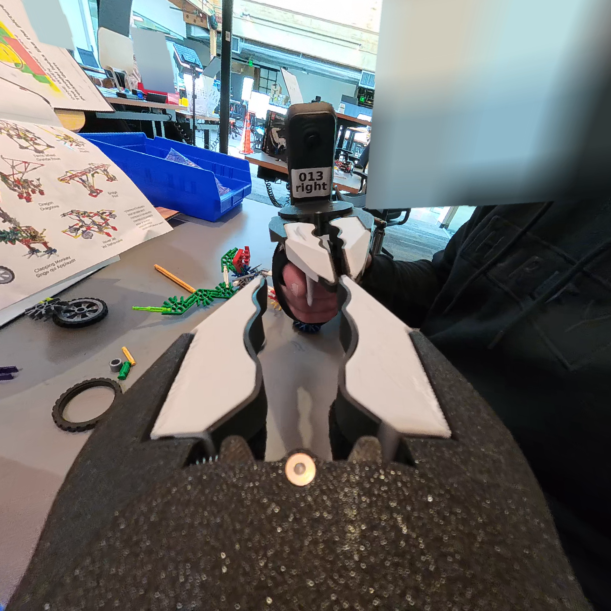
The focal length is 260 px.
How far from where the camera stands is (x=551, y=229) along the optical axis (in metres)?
0.222

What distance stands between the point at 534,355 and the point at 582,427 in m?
0.052

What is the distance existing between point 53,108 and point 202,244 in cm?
23.1

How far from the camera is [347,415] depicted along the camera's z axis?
0.073 meters

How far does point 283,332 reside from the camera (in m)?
0.330

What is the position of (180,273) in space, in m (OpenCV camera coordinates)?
(-0.187, -0.048, 0.383)

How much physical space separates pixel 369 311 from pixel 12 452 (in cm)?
25.7

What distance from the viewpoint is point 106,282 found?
330mm

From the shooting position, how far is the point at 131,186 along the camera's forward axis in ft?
0.913

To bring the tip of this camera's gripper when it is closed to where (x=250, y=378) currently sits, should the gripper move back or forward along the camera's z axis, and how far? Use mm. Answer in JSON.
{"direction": "back", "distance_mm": 76}

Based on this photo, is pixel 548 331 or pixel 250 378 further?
pixel 548 331

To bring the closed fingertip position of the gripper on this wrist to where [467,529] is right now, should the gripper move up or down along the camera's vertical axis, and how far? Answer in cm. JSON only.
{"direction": "down", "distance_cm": 5.3}

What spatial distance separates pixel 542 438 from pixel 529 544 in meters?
0.193

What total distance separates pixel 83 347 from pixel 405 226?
397.9cm

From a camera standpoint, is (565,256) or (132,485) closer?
(132,485)

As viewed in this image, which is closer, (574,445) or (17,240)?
(574,445)

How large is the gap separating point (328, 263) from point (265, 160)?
1794 millimetres

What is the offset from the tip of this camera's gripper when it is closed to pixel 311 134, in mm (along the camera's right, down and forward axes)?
(5, -134, 73)

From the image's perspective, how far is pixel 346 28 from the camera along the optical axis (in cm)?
479.7

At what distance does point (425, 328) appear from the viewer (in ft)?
1.161

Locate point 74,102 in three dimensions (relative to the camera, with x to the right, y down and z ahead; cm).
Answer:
(-28.1, -24.7, 31.2)

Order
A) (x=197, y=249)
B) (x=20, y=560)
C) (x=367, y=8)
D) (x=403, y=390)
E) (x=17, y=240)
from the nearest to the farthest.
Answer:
(x=403, y=390), (x=20, y=560), (x=17, y=240), (x=197, y=249), (x=367, y=8)

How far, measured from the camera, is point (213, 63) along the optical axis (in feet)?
9.053

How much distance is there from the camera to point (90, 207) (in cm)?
23.8

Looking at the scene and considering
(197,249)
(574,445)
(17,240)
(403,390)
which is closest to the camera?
(403,390)

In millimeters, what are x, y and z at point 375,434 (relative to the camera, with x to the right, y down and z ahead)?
(18, 33, 66)

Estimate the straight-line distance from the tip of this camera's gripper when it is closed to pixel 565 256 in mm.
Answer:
216
